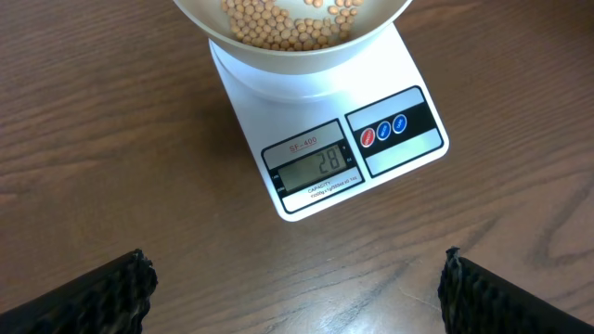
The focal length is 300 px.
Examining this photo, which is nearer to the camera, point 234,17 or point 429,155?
point 234,17

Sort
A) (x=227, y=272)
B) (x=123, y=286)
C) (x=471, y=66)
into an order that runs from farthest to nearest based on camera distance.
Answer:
(x=471, y=66)
(x=227, y=272)
(x=123, y=286)

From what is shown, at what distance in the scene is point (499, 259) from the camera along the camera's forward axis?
249 mm

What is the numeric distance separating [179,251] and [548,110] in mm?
346

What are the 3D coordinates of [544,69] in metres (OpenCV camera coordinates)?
(0.226, -0.091, 0.275)

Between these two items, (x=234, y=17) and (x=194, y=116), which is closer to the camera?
(x=234, y=17)

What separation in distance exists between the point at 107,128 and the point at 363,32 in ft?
0.742

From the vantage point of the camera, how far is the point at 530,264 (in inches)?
9.78

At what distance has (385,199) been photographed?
256 millimetres

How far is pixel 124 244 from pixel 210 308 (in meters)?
0.088

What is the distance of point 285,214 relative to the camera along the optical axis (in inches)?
9.31

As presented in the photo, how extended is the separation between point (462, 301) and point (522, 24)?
1.021 feet

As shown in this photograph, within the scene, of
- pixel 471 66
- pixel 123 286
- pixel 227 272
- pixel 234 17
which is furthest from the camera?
pixel 471 66

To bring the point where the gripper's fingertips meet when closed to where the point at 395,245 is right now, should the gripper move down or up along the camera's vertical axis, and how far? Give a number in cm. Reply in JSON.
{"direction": "down", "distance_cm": 3.1}

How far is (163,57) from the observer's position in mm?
270

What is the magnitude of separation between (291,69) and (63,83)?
21.9 centimetres

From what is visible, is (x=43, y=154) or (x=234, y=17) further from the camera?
(x=43, y=154)

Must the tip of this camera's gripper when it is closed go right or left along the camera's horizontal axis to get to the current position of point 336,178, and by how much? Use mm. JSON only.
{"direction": "right", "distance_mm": 30}

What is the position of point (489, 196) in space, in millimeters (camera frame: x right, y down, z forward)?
(163, 25, 256)

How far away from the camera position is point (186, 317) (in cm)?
23.9

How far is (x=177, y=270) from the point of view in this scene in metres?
0.244

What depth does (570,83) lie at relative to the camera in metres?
0.273

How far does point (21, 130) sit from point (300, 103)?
0.792 ft

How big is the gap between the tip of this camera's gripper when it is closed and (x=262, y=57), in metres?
0.123

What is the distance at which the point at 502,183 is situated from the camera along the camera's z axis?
0.847 feet

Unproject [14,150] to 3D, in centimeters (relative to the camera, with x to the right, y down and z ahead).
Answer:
(-24.4, -1.4, 25.5)

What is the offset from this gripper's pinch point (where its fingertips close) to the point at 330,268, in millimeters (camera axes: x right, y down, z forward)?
(26, 49, 152)
